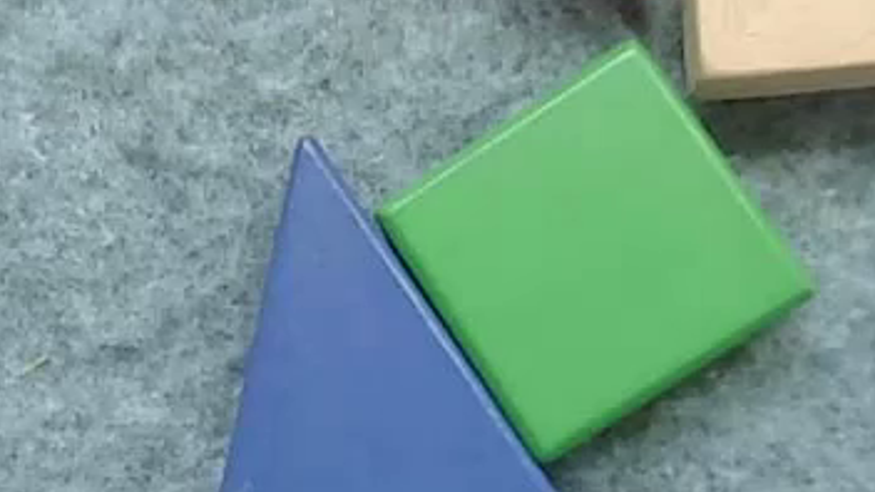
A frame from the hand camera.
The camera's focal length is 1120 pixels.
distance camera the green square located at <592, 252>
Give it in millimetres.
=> 124 mm.
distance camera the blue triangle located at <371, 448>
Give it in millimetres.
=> 126 mm.
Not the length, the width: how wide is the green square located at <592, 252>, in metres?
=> 0.034 m.
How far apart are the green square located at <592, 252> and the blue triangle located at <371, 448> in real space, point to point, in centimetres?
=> 3.3 cm.
